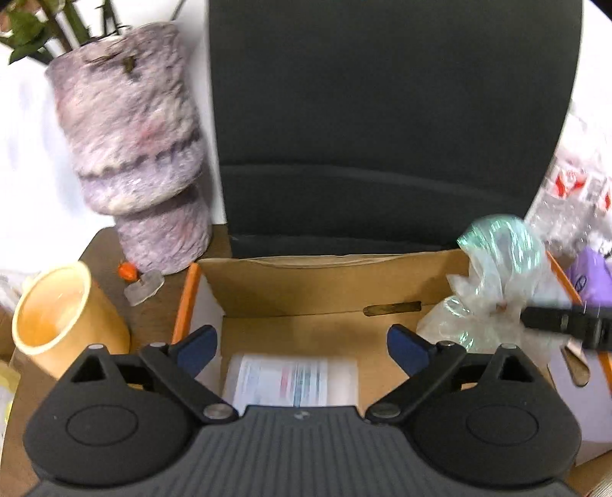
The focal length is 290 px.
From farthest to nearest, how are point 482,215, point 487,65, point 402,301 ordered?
1. point 402,301
2. point 482,215
3. point 487,65

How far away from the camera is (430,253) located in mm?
201

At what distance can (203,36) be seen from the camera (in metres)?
0.192

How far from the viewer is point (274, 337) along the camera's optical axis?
0.227 m

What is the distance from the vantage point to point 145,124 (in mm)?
166

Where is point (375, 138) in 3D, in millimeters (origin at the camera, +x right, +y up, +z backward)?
(45, 75, -165)

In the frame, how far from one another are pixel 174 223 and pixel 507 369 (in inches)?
10.52

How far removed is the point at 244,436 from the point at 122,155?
200 mm

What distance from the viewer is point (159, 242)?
0.248 meters

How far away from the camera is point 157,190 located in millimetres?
200

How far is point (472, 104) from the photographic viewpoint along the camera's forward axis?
13.7cm

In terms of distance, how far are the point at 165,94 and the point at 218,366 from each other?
20.8cm

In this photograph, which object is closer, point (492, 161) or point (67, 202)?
point (492, 161)

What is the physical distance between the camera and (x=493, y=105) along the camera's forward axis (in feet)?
0.440

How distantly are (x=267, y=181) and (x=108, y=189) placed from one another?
5.04 inches

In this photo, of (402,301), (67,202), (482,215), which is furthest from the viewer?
(67,202)

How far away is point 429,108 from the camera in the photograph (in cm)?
14.5

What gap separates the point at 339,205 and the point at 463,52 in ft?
0.452

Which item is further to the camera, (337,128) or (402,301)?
(402,301)

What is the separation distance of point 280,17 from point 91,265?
33.2 cm

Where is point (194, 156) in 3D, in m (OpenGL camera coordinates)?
(-0.092, 0.086, -0.218)

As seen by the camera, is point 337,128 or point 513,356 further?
point 337,128

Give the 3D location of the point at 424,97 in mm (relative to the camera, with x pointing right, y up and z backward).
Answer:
(72, 96, -141)
